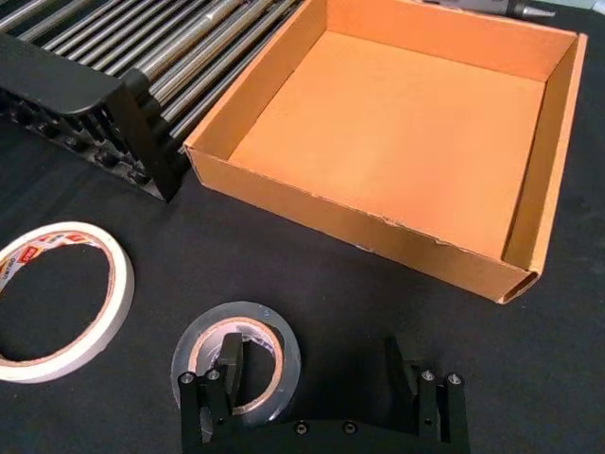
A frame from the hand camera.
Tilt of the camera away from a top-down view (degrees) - 32 deg
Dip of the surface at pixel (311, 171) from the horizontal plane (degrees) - 1 deg
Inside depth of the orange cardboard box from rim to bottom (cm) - 3.7 cm
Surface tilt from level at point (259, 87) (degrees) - 89 deg
